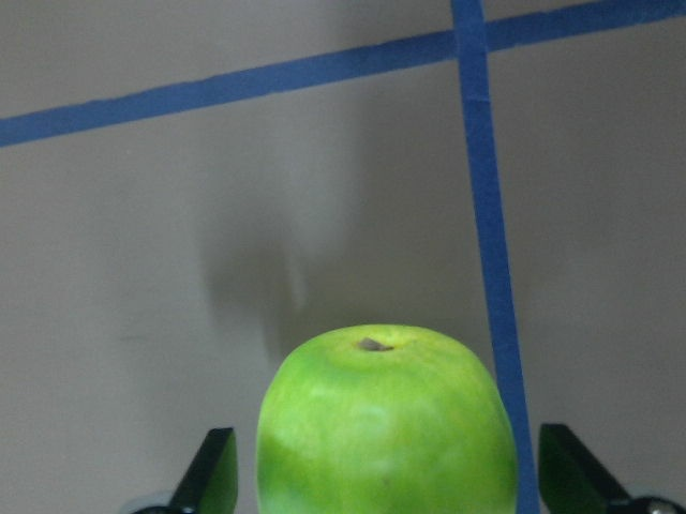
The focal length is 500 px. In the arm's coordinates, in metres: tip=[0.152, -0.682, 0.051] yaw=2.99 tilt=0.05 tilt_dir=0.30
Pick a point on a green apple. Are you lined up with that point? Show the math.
Green apple: at (384, 420)
Going straight down, the gripper lands at: (384, 437)
Offset right in the picture ≈ -0.001 m
Offset up in the picture ≈ 0.010 m
Picture right, in the arm's axes = (cos(yaw), sin(yaw)) = (cos(2.99), sin(2.99)) = (-0.989, 0.151)
Picture up, in the arm's axes = (-sin(yaw), cos(yaw)) = (-0.151, -0.989)
Move = offset right × picture right + offset up × picture up = -0.001 × (-0.989, 0.151) + 0.010 × (-0.151, -0.989) = (-0.001, -0.010) m
Target = tip + move = (0.152, -0.682) + (-0.001, -0.010) = (0.151, -0.692) m
Length of the move = √((-0.001)² + (-0.010)²) = 0.010 m
Lined up (within 0.02 m)? 0.010 < 0.02, so yes
